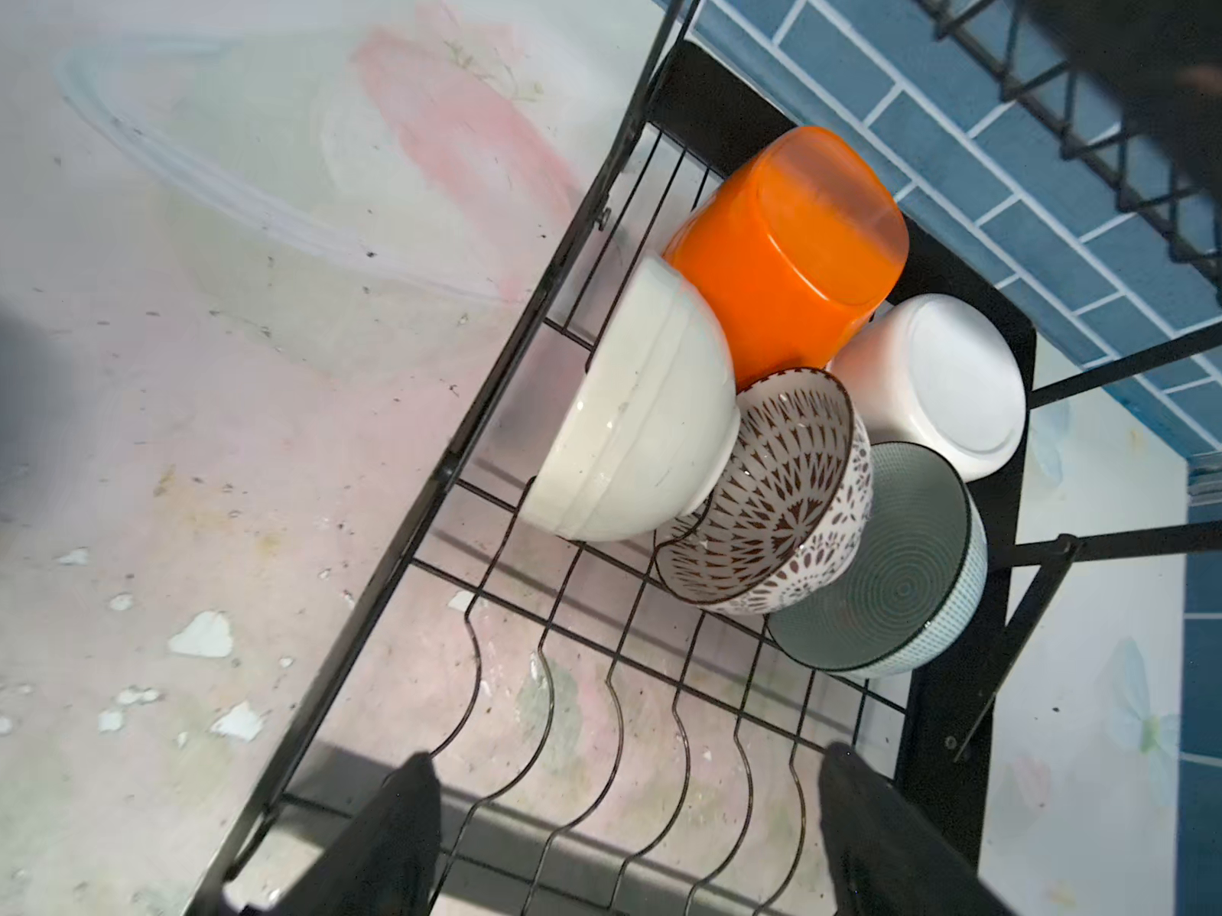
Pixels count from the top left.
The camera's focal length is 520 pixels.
Operator: What is the maximum extent of the cream bowl at <648, 430>? A rough figure will do.
Robot: approximately 92 mm
Operator: What distance is the cream bowl at <648, 430> from the camera at? A rough figure will do.
Robot: approximately 177 mm
